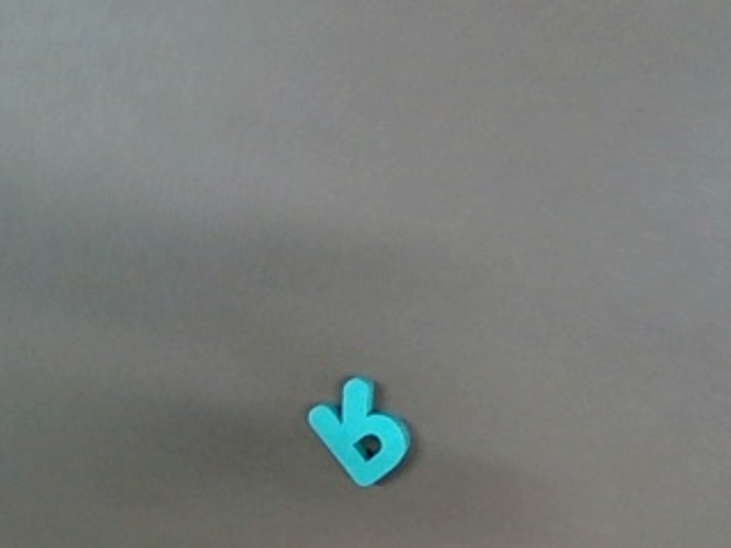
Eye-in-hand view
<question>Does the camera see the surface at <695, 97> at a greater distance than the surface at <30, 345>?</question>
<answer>no</answer>
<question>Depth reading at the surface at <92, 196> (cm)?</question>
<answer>34.2</answer>
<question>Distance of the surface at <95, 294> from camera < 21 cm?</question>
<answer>no</answer>
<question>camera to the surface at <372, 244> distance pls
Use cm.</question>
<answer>32.1</answer>
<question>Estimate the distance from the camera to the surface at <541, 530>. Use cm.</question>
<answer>31.2</answer>
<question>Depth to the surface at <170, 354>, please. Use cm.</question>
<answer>33.9</answer>
